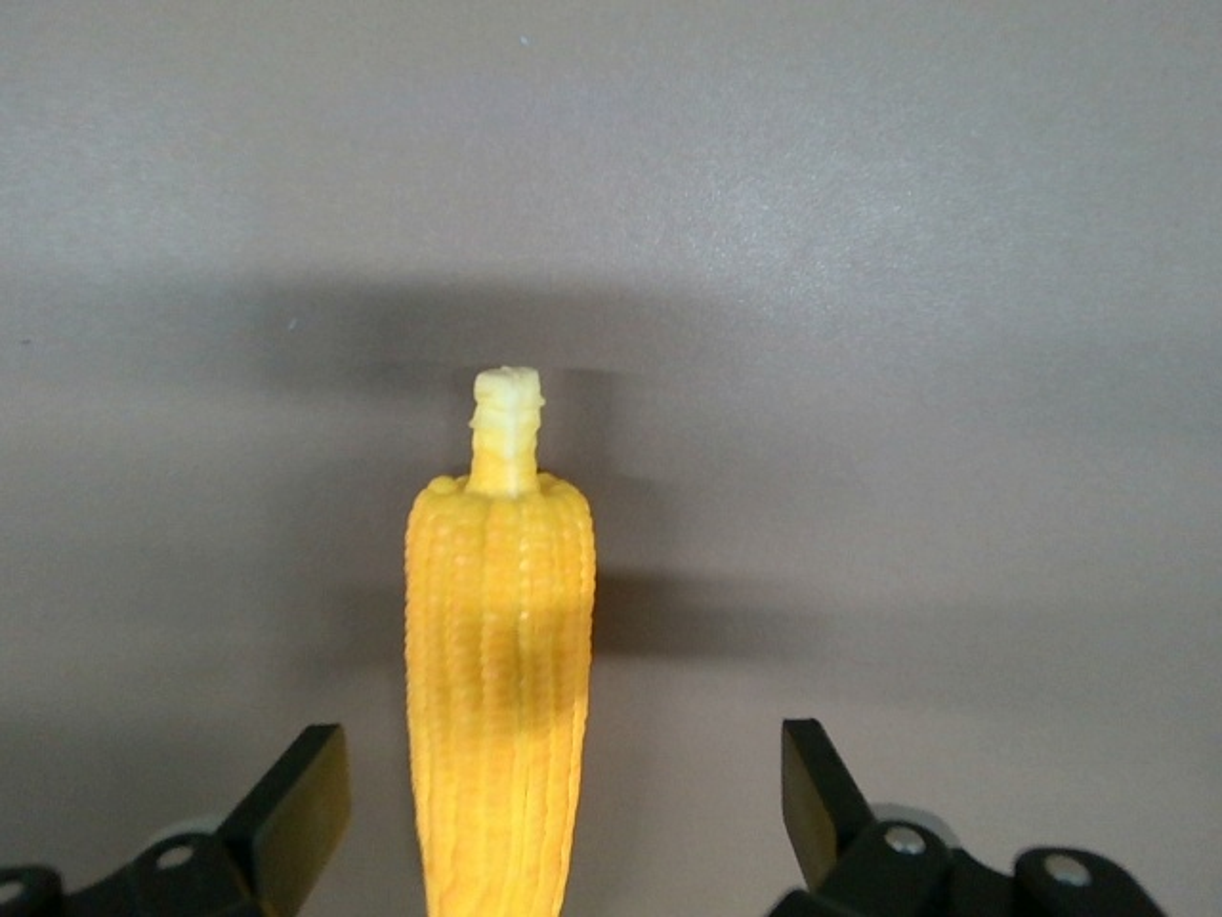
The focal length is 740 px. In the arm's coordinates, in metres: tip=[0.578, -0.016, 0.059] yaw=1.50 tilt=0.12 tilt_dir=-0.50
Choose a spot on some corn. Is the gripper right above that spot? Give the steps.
Corn: at (503, 690)
Where the gripper would land: (579, 663)
Error right in the image ≈ -0.019 m
Error up in the image ≈ -0.003 m
Image right, in the arm's axes = (cos(yaw), sin(yaw)) = (cos(1.50), sin(1.50)) = (0.071, 0.997)
Image up, in the arm's axes = (-sin(yaw), cos(yaw)) = (-0.997, 0.071)
Move = error right × image right + error up × image up = -0.019 × (0.071, 0.997) + (-0.003) × (-0.997, 0.071) = (0.002, -0.019) m
New position = tip + move = (0.578, -0.016) + (0.002, -0.019) = (0.580, -0.035) m
Length of the move = √(0.002² + (-0.019)²) = 0.019 m
Lined up (within 0.02 m)? 0.019 < 0.02, so yes
